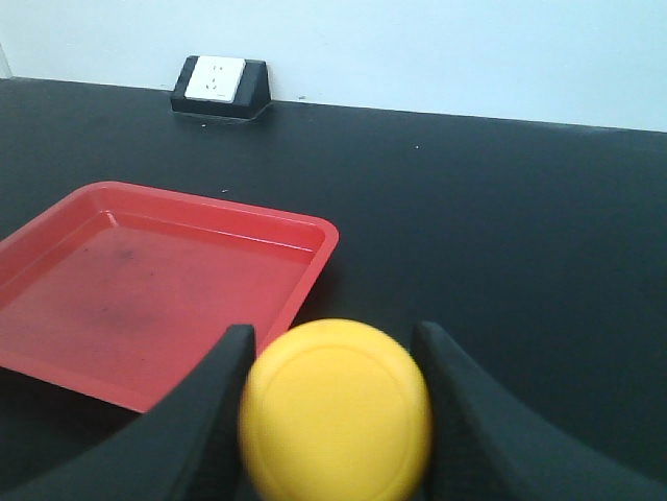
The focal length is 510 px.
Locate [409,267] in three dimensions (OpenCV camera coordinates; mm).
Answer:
(80, 35, 535)

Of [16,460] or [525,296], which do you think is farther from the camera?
[525,296]

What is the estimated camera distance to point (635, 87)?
747 millimetres

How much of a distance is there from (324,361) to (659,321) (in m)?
0.471

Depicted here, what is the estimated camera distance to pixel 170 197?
1.967 feet

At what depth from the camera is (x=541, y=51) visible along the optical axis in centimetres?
75.4

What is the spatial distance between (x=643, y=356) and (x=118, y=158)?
2.267 ft

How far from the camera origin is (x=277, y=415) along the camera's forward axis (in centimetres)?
8.0

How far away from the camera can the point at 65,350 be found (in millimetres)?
454

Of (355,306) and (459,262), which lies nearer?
(355,306)

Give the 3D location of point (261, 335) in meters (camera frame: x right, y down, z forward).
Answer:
(-0.064, 0.091, 0.460)

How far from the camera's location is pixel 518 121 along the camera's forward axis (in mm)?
814

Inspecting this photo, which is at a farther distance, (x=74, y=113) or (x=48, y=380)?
(x=74, y=113)

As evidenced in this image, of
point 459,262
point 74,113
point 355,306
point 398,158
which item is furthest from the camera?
point 74,113

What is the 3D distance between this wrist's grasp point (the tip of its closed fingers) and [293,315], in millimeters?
320

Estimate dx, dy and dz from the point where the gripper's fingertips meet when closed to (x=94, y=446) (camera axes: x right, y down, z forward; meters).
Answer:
(-0.175, 0.126, 0.261)

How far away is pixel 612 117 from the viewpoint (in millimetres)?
779

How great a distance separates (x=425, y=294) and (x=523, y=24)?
0.467m

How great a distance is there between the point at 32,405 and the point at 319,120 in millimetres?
583

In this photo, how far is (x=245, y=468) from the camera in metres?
0.095

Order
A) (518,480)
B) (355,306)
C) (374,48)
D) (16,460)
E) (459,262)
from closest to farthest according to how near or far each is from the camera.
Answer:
(518,480)
(16,460)
(355,306)
(459,262)
(374,48)

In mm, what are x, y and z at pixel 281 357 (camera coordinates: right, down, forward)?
(-10, 24, 102)

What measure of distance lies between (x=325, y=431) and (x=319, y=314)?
0.392 m

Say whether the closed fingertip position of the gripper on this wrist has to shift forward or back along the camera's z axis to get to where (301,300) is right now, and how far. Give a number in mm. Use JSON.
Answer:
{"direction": "forward", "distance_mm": 332}

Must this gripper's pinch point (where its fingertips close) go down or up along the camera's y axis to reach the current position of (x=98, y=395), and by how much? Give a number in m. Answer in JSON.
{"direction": "down", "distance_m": 0.088}

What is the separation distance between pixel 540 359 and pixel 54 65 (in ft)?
3.378

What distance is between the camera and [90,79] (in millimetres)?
1017
